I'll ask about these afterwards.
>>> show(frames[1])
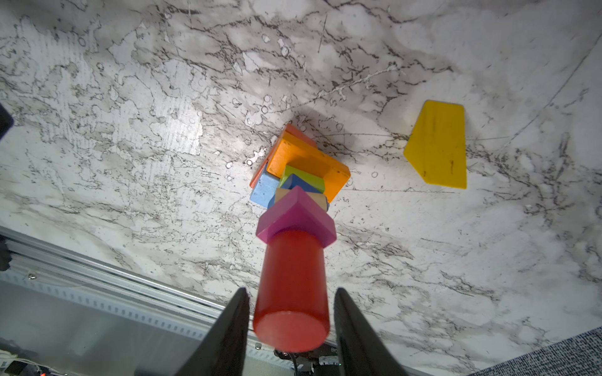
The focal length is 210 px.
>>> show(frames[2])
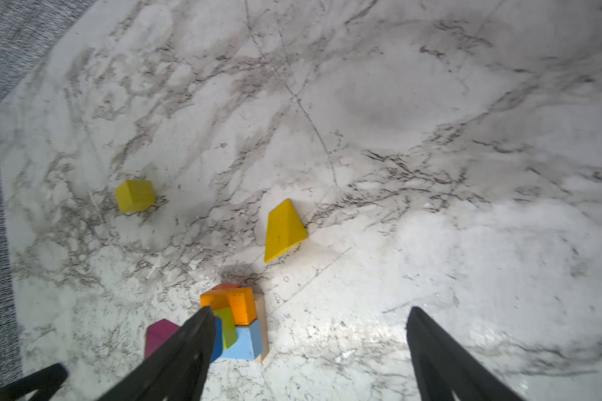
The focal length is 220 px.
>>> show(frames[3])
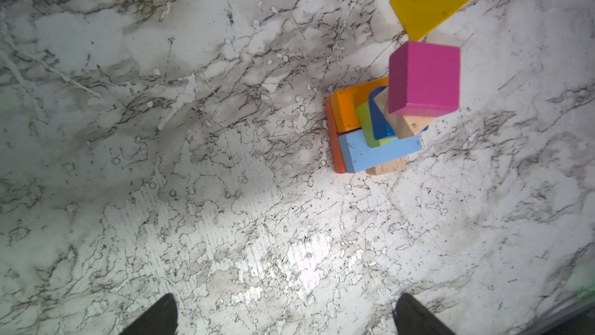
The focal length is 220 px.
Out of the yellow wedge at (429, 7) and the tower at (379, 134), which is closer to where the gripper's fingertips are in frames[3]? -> The tower
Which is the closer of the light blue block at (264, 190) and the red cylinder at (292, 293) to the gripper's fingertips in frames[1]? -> The red cylinder
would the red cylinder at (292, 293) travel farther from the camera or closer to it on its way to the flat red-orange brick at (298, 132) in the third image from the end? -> Farther
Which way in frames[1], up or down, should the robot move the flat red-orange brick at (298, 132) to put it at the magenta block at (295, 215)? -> Down
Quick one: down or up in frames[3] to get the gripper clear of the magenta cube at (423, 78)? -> Down
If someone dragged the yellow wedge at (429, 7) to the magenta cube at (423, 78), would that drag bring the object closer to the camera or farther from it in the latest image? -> Closer
